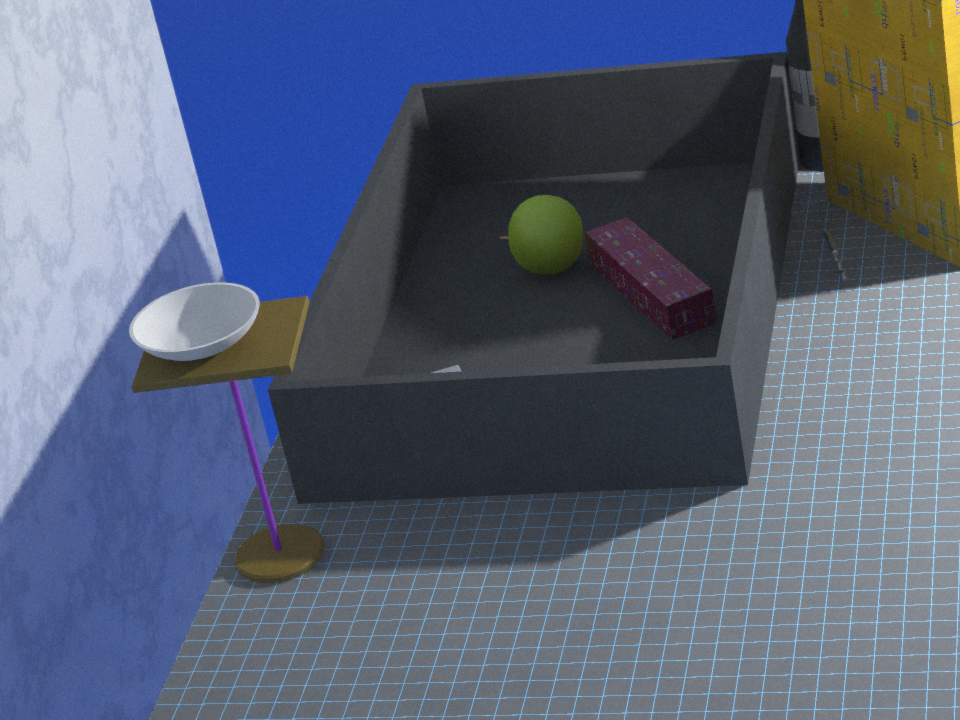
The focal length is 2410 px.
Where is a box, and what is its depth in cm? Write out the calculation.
Location: (651, 278)
Opposite edges: (629, 300), (671, 255)
Apparent size = √((671 − 629)² + (300 − 255)²) = 62 px
True size ≈ 5.9 cm
Depth = focal length × true size ÷ apparent size = 2410 × 5.9 ÷ 62 = 229.3 cm
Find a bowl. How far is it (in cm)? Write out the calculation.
Location: (195, 321)
Opposite edges: (133, 340), (258, 304)
Apparent size = √((258 − 133)² + (340 − 304)²) = 130 px
True size ≈ 10.4 cm
Depth = focal length × true size ÷ apparent size = 2410 × 10.4 ÷ 130 = 192.8 cm
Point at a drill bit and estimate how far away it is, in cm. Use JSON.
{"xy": [835, 255], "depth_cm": 232.1}
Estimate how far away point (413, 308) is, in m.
2.39
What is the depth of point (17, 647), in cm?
228.3
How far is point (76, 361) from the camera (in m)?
2.45
